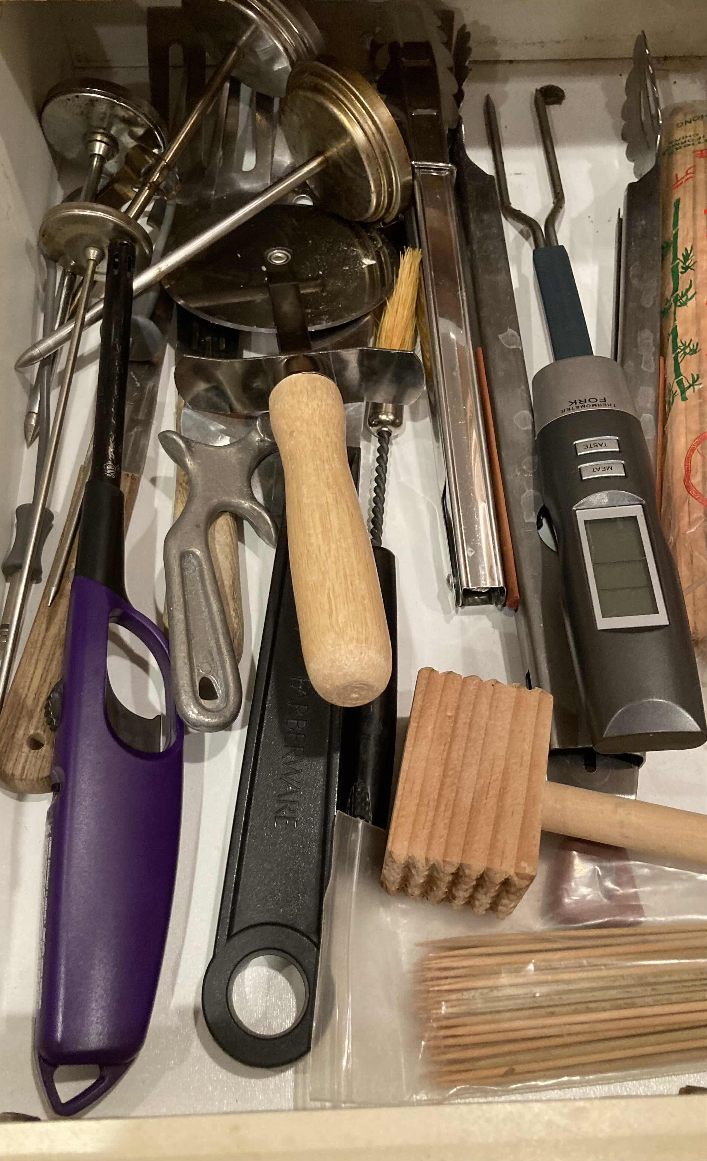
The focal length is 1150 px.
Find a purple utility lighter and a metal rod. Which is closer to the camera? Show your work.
Purple utility lighter: pixel (106, 786), depth ≈ 30.8 cm
Metal rod: pixel (185, 253), depth ≈ 39.9 cm
Depths: 30.8 < 39.9
Answer: purple utility lighter
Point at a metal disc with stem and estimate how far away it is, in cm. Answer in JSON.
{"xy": [318, 156], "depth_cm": 41.6}
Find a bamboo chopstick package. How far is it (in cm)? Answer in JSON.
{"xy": [684, 352], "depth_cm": 39.1}
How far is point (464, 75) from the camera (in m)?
0.463
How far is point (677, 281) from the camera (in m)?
0.408
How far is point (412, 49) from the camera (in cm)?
44.6
